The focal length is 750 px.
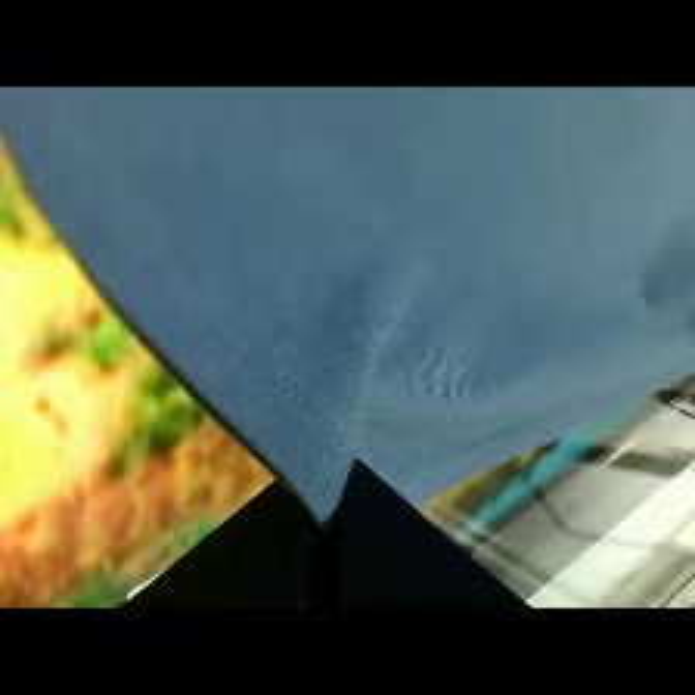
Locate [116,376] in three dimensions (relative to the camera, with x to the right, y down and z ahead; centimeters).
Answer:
(-5.9, 0.5, 21.3)

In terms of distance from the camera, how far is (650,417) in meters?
0.401

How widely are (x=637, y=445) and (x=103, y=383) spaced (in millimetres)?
300

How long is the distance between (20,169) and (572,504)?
0.990ft

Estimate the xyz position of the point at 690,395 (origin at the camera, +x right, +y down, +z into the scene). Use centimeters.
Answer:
(20.4, 2.0, 41.5)

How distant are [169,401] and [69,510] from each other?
0.139 feet

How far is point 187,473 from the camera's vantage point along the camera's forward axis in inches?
9.33

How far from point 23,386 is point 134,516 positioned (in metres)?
0.057

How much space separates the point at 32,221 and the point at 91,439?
0.064 meters

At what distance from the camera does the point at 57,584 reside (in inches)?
8.77

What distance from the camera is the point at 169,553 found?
0.242 m

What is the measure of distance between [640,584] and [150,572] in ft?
0.956

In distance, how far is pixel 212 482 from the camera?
243 millimetres

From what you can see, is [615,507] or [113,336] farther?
[615,507]

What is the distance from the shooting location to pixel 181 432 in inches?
9.09

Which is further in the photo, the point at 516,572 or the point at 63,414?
the point at 516,572

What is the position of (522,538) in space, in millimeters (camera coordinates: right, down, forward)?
(96, 87, 360)

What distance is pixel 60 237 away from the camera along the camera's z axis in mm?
190

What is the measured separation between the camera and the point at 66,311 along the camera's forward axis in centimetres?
19.8

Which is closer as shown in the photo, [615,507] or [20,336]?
[20,336]

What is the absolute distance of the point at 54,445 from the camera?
0.685 feet
